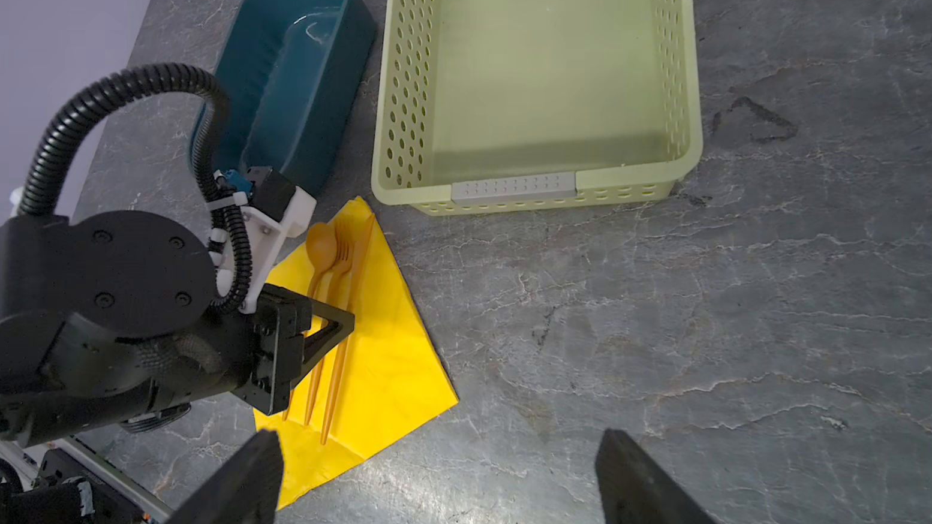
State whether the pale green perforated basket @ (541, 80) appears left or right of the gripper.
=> right
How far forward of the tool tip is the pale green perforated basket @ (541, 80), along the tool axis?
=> approx. 302 millimetres
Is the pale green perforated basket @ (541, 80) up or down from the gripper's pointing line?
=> up
